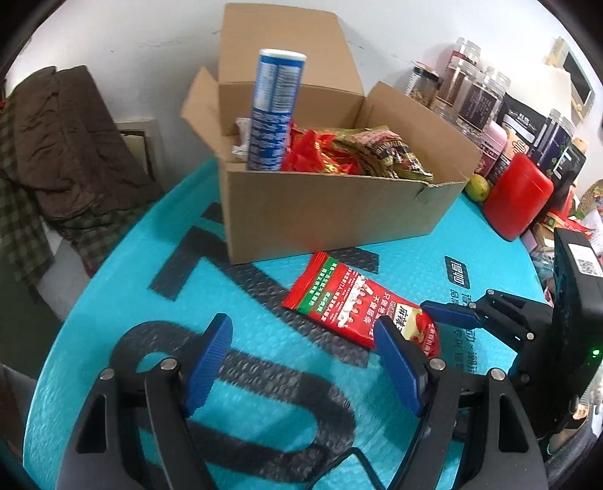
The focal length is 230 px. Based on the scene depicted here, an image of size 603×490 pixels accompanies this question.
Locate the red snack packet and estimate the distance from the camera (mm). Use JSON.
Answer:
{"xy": [351, 302], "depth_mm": 162}

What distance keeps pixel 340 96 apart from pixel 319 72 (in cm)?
5.3

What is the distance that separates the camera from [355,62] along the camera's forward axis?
0.36 m

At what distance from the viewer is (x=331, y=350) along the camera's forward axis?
150mm

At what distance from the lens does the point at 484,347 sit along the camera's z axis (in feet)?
0.55

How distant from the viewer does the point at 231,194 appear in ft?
0.40

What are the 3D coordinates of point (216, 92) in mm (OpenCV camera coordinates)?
(-95, -184, 202)

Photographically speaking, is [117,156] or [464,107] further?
[117,156]

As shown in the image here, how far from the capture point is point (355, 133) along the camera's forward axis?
0.728ft

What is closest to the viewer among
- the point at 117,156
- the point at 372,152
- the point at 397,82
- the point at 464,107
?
the point at 372,152

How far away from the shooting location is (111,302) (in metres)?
0.13

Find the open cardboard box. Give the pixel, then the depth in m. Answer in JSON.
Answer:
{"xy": [332, 215], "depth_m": 0.159}

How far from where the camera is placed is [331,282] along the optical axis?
0.562 ft

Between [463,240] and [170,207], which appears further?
[463,240]

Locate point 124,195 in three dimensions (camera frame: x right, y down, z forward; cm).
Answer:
(-50.5, -17.1, 50.6)

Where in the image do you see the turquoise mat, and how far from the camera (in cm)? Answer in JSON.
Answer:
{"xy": [420, 267], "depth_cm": 21.3}

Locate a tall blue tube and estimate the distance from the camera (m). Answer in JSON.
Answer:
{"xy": [273, 113], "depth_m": 0.123}

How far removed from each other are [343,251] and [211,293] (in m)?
0.12

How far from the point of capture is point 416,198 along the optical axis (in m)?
0.17

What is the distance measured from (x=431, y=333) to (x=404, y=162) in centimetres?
15.7

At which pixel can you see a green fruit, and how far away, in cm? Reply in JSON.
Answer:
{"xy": [478, 187], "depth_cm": 32.5}

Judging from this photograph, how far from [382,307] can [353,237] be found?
66 mm

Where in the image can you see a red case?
[518,196]
